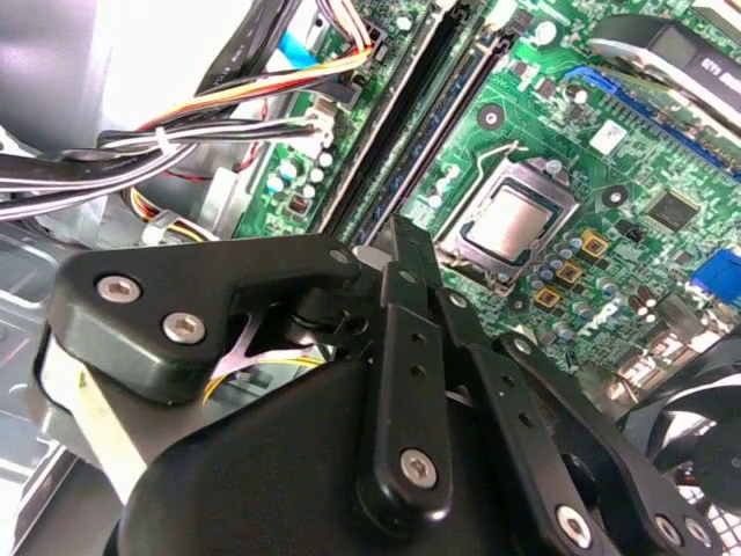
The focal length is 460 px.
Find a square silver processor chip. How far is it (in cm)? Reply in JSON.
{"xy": [513, 220], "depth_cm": 22.6}
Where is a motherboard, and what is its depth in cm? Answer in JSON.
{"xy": [557, 138], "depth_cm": 21.0}
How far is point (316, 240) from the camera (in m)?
0.12
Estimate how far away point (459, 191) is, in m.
0.23
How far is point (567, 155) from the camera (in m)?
0.21
